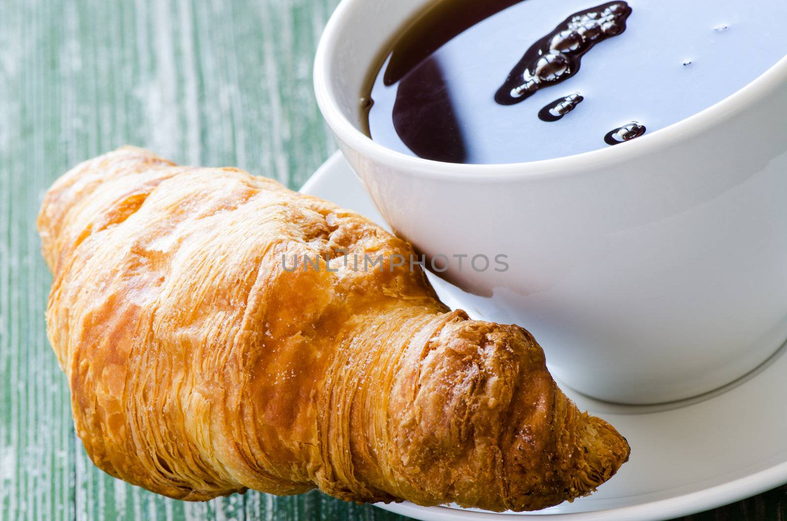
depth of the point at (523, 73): 0.296m
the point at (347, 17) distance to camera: 0.318m
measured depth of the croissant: 0.282m
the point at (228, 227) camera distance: 0.300m
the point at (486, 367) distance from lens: 0.269m
